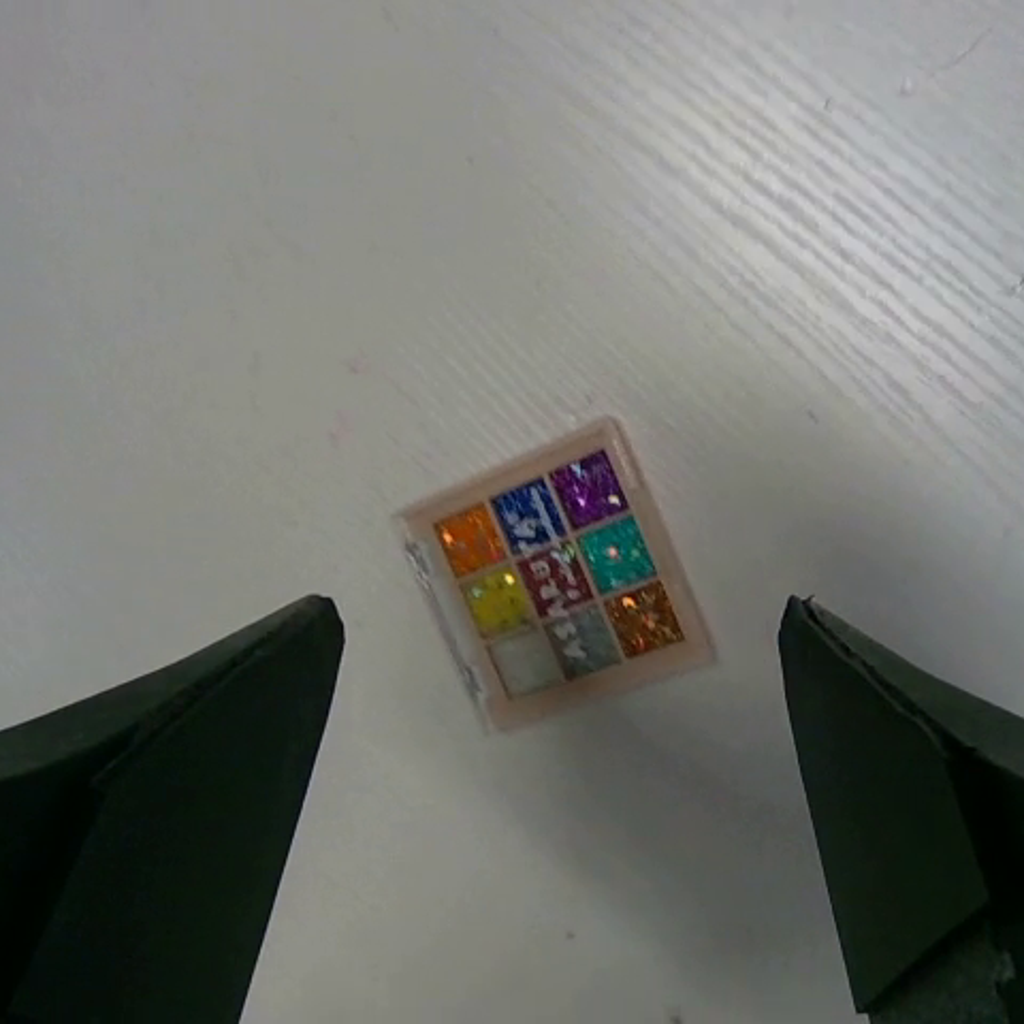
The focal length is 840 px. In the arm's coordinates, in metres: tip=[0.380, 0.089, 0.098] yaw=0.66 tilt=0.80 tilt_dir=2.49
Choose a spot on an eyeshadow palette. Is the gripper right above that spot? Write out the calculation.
Eyeshadow palette: at (542, 560)
Spot straight below the gripper: (646, 552)
Gap right in the picture ≈ -0.029 m
Gap up in the picture ≈ -0.003 m
Picture right, in the arm's axes = (cos(yaw), sin(yaw)) = (cos(0.66), sin(0.66)) = (0.790, 0.613)
Picture up, in the arm's axes = (-sin(yaw), cos(yaw)) = (-0.613, 0.790)
Move = gap right × picture right + gap up × picture up = -0.029 × (0.790, 0.613) + (-0.003) × (-0.613, 0.790) = (-0.021, -0.020) m
Goal = tip + move = (0.380, 0.089) + (-0.021, -0.020) = (0.359, 0.069) m
Length of the move = √((-0.021)² + (-0.020)²) = 0.029 m
Lined up (within 0.02 m)? 0.029 ≥ 0.02, so no
